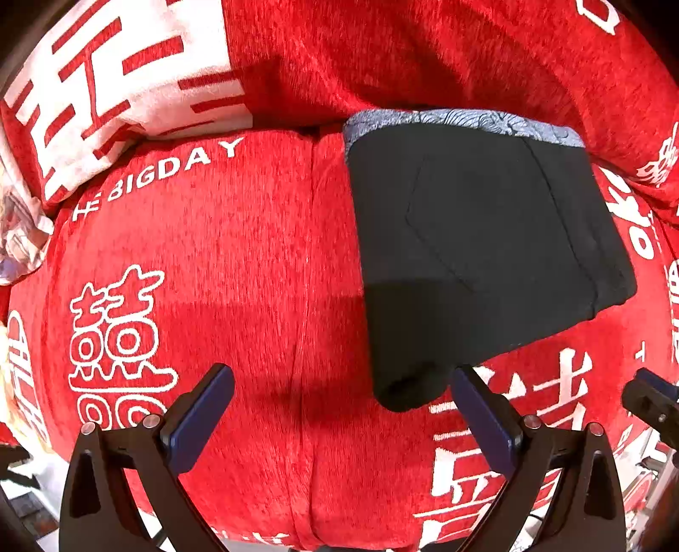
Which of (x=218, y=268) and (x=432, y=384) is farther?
(x=218, y=268)

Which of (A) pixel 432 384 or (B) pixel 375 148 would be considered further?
(B) pixel 375 148

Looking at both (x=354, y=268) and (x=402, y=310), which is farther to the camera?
(x=354, y=268)

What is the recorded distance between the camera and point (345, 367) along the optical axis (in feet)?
0.640

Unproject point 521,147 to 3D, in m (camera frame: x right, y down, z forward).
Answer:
(0.153, -0.120, 0.158)

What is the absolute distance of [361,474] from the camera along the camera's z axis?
175mm

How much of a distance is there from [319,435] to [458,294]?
0.151 metres

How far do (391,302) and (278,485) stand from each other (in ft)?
0.621

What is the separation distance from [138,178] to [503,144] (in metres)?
0.377

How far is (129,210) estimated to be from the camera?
0.690 feet

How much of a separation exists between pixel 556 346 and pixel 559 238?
10.7 cm

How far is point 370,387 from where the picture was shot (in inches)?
7.46

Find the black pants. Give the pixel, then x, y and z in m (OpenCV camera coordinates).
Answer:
(479,254), at (0.080, -0.020, 0.136)

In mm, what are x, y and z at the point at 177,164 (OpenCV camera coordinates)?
(-183, -138, 223)

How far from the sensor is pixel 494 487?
0.523 feet

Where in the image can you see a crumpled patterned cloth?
(21, 238)

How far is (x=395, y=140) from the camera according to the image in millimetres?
156

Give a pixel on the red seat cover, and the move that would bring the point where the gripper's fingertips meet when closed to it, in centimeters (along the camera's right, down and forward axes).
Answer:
[238, 271], offset (-8.8, -5.0, 8.0)

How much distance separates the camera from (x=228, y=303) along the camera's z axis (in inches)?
7.98

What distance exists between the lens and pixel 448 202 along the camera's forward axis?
0.474 ft
